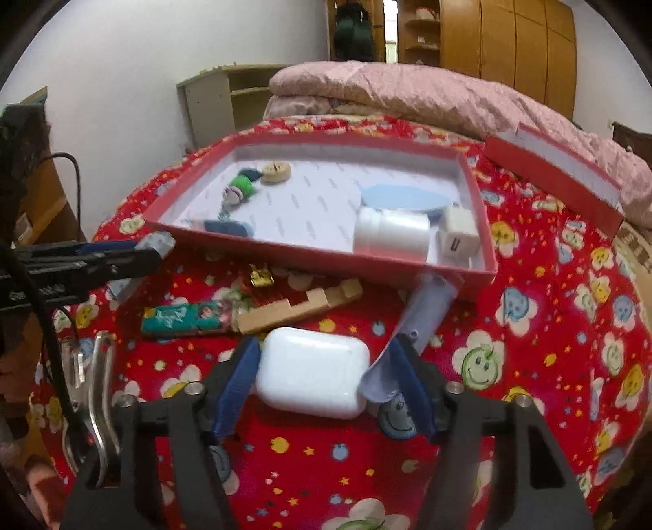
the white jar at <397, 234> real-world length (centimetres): 4
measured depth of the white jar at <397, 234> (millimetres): 134
